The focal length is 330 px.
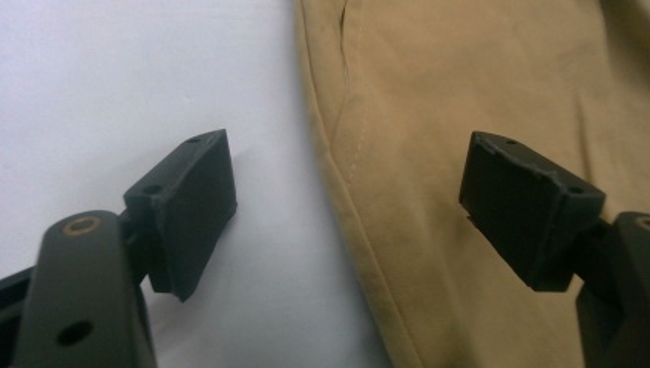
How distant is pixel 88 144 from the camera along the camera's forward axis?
10.1 centimetres

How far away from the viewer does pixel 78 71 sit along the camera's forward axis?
0.354ft

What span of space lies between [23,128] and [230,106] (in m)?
0.06

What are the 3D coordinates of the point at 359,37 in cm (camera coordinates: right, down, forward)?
(1.2, -5.2, 11.8)

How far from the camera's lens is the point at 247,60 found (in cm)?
11.8

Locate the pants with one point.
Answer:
(474,75)

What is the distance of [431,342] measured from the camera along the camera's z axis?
0.09 m

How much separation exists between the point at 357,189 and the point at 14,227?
9.6 cm

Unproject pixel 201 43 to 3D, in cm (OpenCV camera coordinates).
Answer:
(-4.4, -5.0, 11.7)

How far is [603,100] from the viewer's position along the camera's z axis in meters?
0.14

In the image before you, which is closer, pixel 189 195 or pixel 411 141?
pixel 189 195

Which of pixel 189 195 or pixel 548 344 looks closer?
pixel 189 195

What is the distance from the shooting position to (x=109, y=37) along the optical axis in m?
0.11

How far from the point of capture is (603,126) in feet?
0.43

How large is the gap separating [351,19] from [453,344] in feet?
0.38

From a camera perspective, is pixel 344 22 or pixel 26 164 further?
pixel 344 22

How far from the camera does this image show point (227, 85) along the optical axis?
11.4 centimetres

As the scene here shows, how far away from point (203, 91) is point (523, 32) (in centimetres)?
13.0
